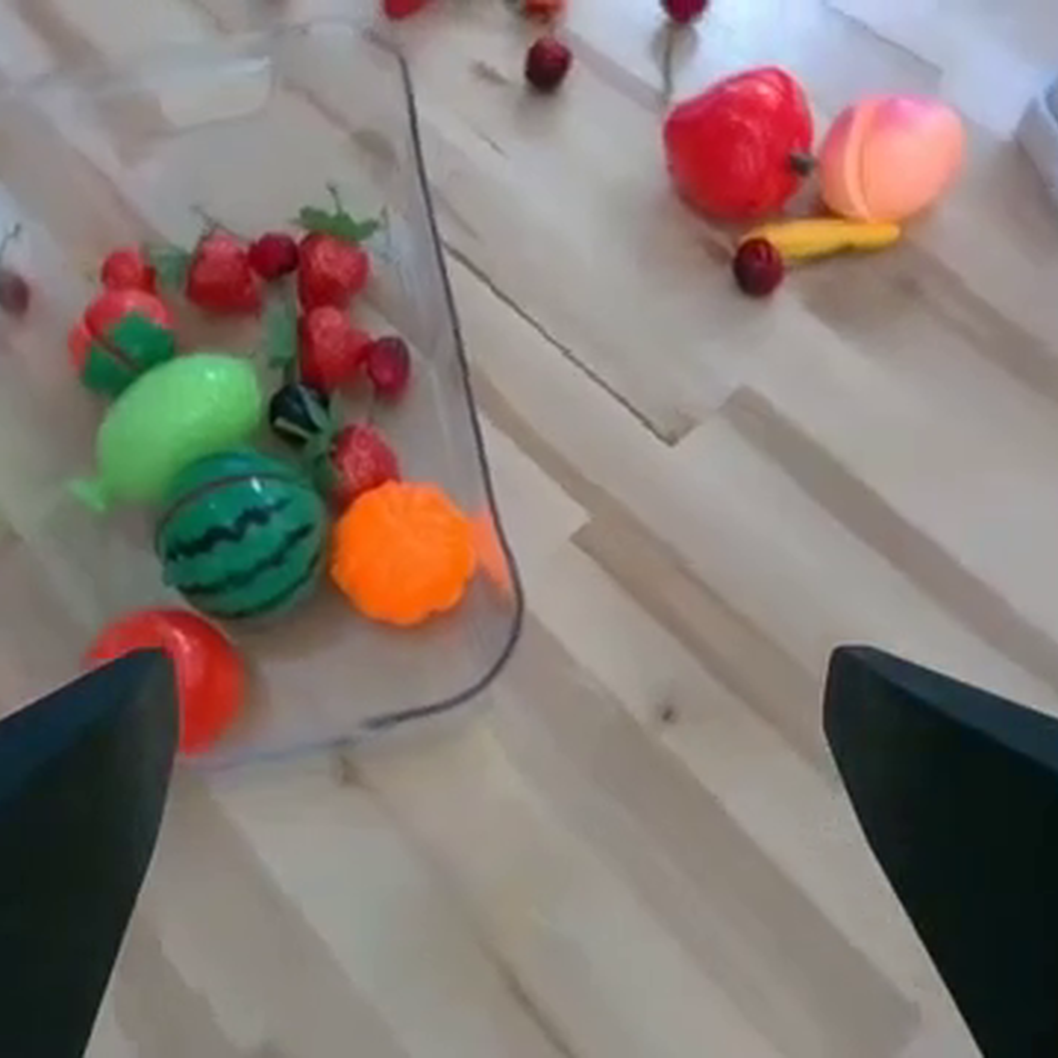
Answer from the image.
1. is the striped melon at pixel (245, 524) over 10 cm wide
no
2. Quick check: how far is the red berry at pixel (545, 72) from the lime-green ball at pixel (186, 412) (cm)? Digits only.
24
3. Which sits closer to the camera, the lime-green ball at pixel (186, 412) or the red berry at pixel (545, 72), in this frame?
lime-green ball
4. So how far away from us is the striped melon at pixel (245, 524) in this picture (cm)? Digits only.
32
